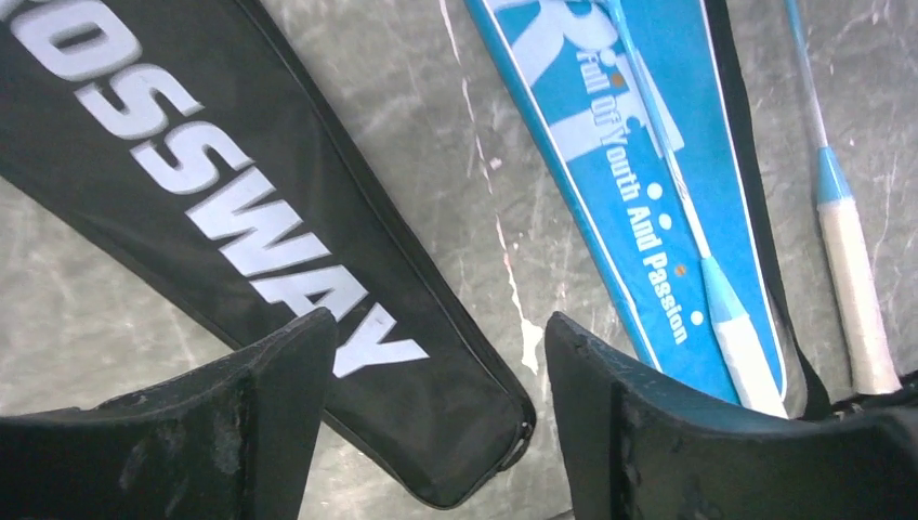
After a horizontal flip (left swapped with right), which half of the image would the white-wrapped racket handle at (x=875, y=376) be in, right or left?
left

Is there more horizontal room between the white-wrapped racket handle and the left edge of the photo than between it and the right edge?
yes

